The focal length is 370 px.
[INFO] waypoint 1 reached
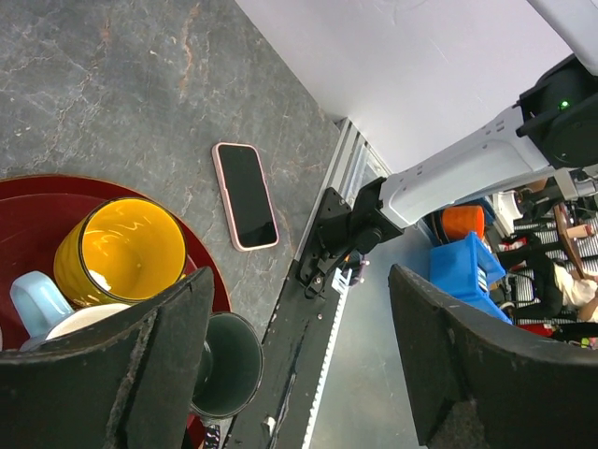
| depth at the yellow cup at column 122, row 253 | 14.3 inches |
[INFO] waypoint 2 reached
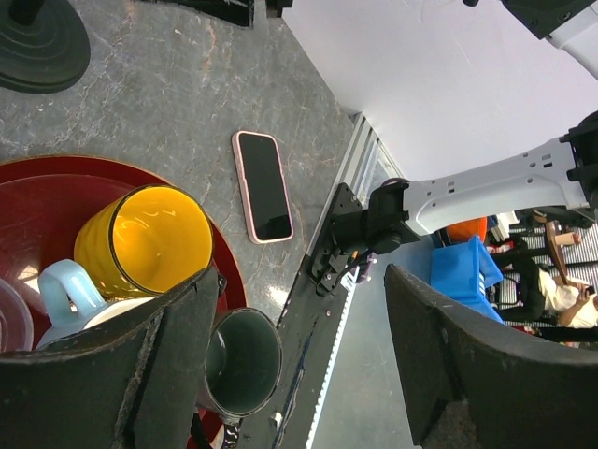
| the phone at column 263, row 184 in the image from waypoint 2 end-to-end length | 6.0 inches |
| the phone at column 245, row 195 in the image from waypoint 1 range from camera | 19.9 inches |
